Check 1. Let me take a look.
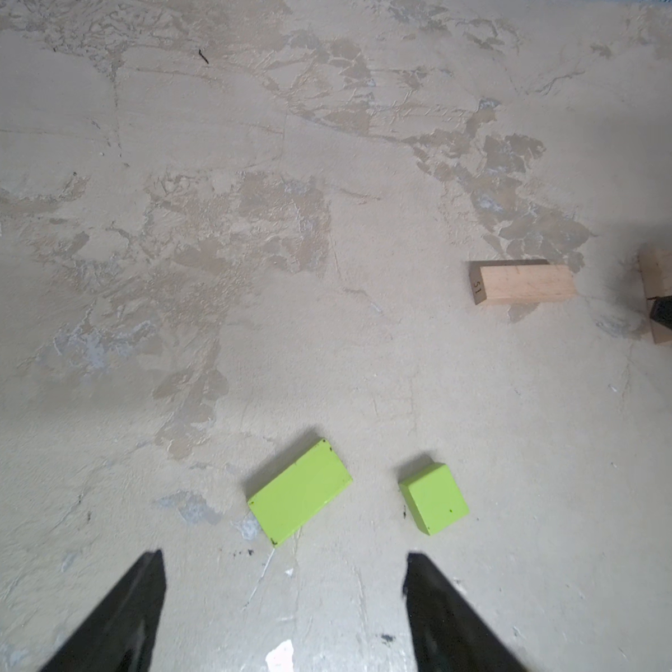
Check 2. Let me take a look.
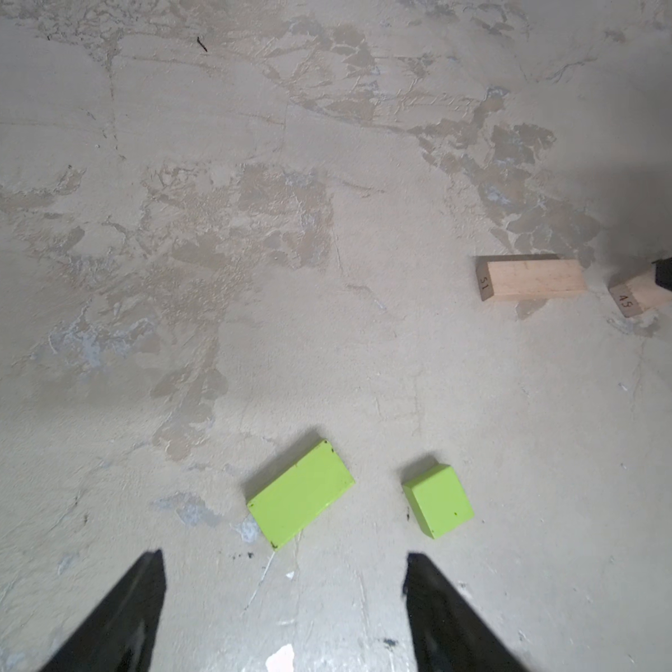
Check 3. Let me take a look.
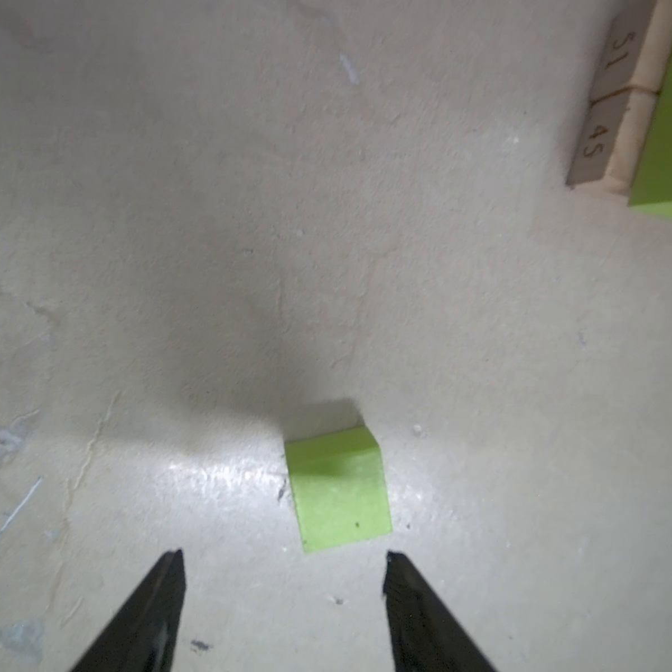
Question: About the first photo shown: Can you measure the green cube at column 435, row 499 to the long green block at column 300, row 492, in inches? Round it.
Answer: 3 inches

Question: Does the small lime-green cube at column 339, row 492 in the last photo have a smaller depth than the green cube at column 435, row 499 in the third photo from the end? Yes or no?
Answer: yes

